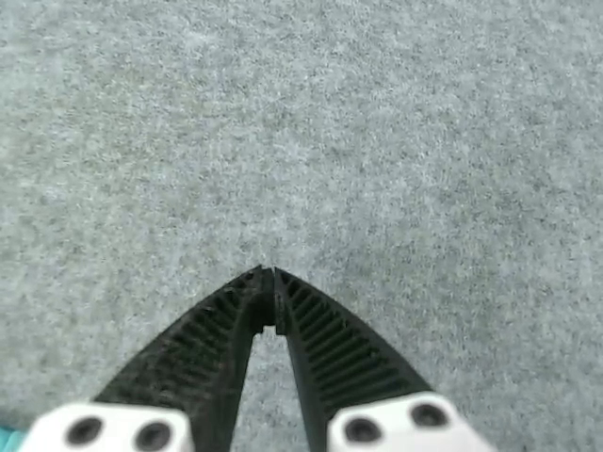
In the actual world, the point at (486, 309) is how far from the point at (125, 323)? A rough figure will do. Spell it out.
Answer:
Fifteen centimetres
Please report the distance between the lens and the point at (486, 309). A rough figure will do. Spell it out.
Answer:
Nineteen centimetres
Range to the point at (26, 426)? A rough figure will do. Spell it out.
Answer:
Sixteen centimetres
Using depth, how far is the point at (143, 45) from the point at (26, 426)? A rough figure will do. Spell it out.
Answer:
Seventeen centimetres
